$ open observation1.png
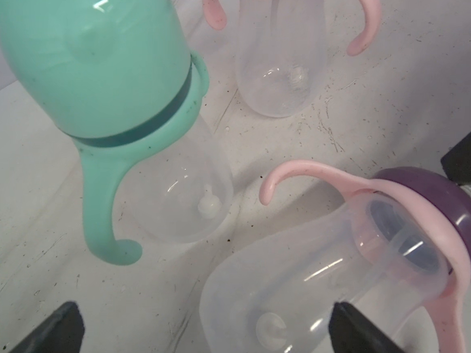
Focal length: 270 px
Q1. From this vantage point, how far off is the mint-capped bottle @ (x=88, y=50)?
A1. 7.9 centimeters

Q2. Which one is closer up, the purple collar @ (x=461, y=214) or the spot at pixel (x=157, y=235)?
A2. the purple collar @ (x=461, y=214)

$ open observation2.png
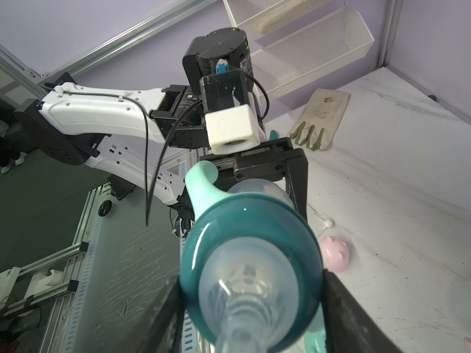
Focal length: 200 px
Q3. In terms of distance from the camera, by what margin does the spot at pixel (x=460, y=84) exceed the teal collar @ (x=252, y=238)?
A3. 39.5 centimeters

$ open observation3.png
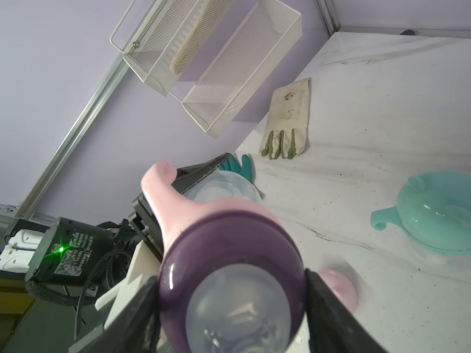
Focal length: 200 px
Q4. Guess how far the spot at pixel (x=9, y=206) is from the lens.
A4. 54.2 centimeters

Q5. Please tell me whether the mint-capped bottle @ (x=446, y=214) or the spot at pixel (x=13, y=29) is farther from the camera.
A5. the spot at pixel (x=13, y=29)

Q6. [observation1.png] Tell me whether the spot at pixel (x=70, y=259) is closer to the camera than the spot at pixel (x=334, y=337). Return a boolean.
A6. false

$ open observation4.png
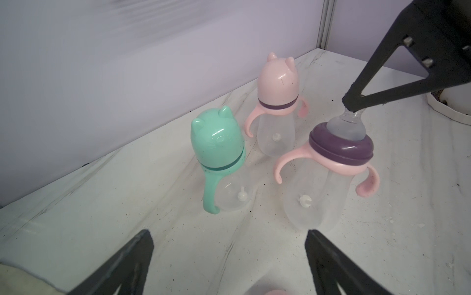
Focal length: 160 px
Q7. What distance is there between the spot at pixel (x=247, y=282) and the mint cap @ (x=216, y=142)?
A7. 19.6 centimeters

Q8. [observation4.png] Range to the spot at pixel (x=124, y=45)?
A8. 39.5 centimeters

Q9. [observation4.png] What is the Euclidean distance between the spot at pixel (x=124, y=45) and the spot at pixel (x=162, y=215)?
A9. 37.8 centimeters

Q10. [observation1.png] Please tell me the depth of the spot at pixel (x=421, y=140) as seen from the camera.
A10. 23.8 centimeters

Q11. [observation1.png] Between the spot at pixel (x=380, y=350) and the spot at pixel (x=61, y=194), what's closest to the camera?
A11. the spot at pixel (x=380, y=350)

